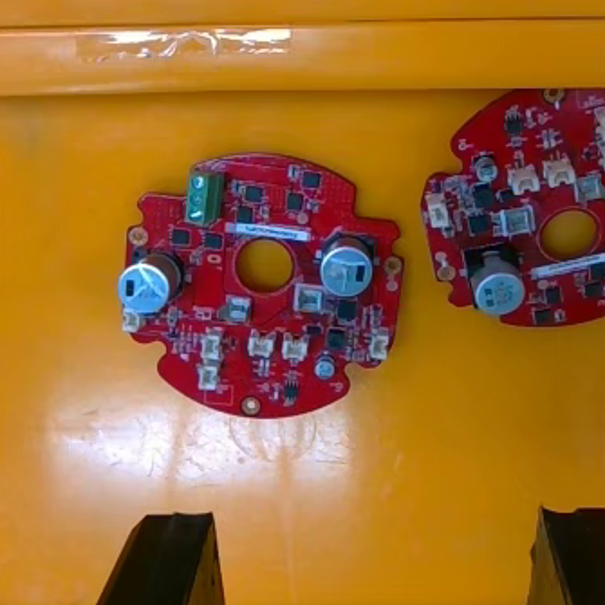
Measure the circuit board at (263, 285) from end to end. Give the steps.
True span ≈ 8.8 cm
Endpoints: (125, 267), (398, 303)
Apparent span = sqrt((398 - 125)^2 + (303 - 267)^2) = 275 px
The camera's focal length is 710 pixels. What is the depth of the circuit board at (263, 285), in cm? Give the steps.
Distance = focal length * true span / apparent span = 710 * 8.8 / 275 = 22.7 cm
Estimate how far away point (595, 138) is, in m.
0.214
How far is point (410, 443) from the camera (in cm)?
26.6
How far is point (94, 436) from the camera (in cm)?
26.5
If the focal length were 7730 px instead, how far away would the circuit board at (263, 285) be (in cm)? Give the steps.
Distance = focal length * true span / apparent span = 7730 * 8.8 / 275 = 247.4 cm
